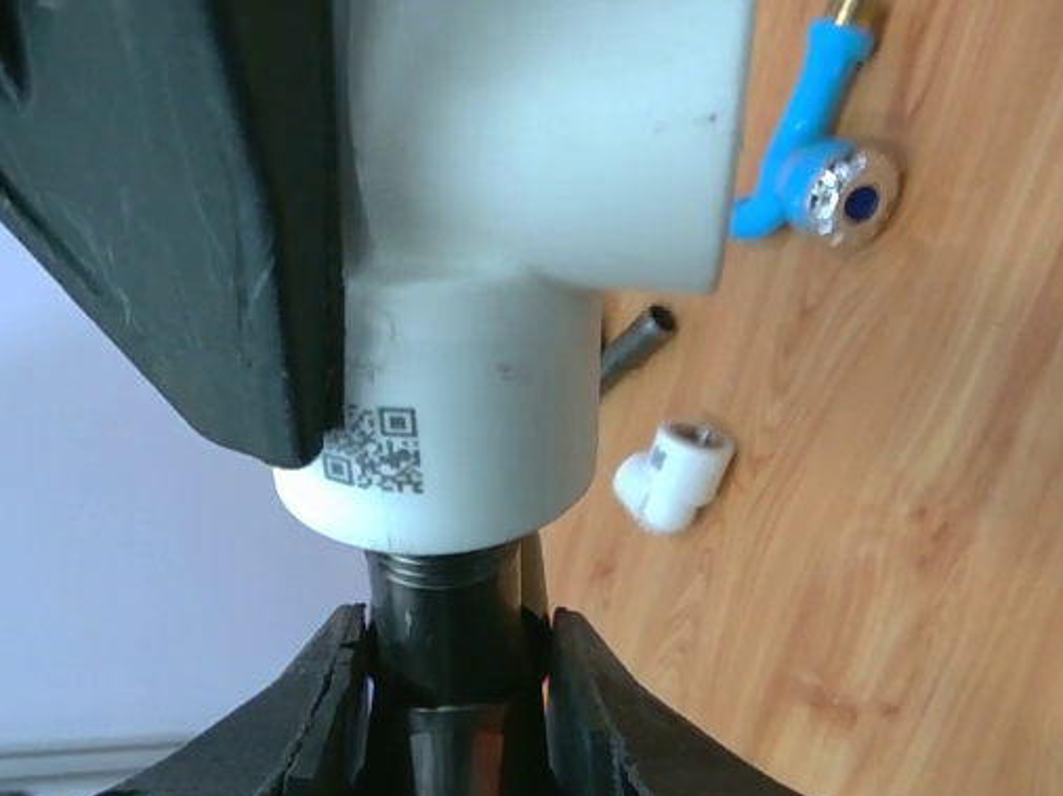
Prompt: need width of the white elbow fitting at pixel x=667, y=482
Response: ~37 mm

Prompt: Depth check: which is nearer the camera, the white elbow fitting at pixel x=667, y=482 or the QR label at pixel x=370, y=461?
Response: the QR label

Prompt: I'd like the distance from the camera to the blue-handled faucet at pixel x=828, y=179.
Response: ~348 mm

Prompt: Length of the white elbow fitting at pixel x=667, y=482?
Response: ~58 mm

